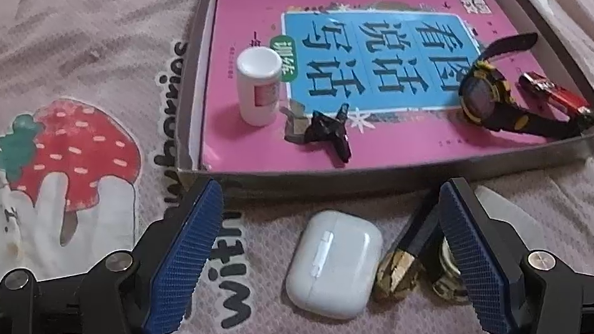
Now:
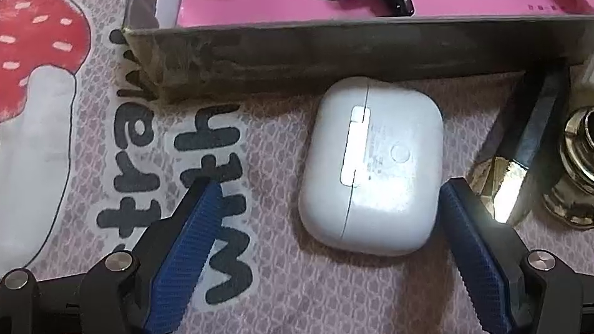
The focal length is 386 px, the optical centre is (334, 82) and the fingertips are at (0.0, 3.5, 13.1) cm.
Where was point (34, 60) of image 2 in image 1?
[100, 170]
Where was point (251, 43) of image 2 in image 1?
[250, 180]
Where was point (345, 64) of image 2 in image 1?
[307, 191]
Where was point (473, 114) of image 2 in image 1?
[392, 219]
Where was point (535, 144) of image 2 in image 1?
[420, 244]
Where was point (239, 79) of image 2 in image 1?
[242, 197]
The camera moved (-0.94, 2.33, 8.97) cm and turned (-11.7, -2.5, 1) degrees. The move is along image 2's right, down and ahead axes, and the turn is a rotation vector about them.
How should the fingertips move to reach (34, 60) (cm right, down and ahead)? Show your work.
In image 1: (100, 170)
Lens distortion: too large to triangulate
Depth by eye ≈ 12.6 cm
Right of the camera ≈ -12.6 cm
Down from the camera ≈ -0.9 cm
From the fingertips = (right, down, depth) - fingertips = (-12.6, -0.9, 12.6) - (0.0, 3.5, 13.1) = (-12.6, -4.4, -0.5) cm
Between the fingers? no
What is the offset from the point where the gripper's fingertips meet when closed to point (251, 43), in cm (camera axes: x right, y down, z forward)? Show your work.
In image 1: (250, 180)
Lens distortion: too large to triangulate
Depth by eye ≈ 11.3 cm
Right of the camera = (x - centre x) * depth / focal length = (251 - 334) * 11.3 / 386 = -2.4 cm
Down from the camera = (y - centre y) * depth / focal length = (43 - 82) * 11.3 / 386 = -1.1 cm
From the fingertips = (right, down, depth) - fingertips = (-2.4, -1.1, 11.3) - (0.0, 3.5, 13.1) = (-2.4, -4.6, -1.8) cm
Between the fingers? no
